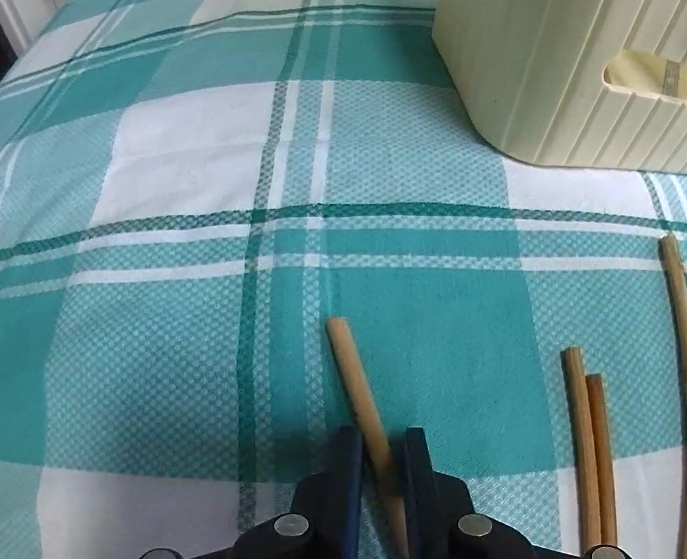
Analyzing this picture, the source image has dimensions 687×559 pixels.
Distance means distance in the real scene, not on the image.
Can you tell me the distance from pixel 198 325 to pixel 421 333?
0.074m

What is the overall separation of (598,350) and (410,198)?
3.50 inches

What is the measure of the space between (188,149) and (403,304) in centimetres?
11.8

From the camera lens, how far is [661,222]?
156mm

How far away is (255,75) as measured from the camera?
204 mm

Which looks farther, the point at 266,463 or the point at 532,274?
the point at 532,274

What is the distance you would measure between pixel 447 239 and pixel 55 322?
0.502ft

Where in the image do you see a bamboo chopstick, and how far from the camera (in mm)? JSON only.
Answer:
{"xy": [352, 373], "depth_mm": 128}

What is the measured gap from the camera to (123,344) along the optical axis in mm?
137

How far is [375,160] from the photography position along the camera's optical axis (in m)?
0.170

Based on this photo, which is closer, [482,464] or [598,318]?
[482,464]

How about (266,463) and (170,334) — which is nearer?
(266,463)

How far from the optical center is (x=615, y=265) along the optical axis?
0.475 feet

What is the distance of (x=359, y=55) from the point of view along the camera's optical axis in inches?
8.21

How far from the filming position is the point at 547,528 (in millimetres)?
103

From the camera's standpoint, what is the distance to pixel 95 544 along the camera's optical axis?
0.104 metres

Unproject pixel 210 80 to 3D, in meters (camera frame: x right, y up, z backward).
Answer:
(-0.071, 0.106, -0.205)

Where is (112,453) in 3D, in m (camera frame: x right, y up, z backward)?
(-0.077, -0.054, -0.119)
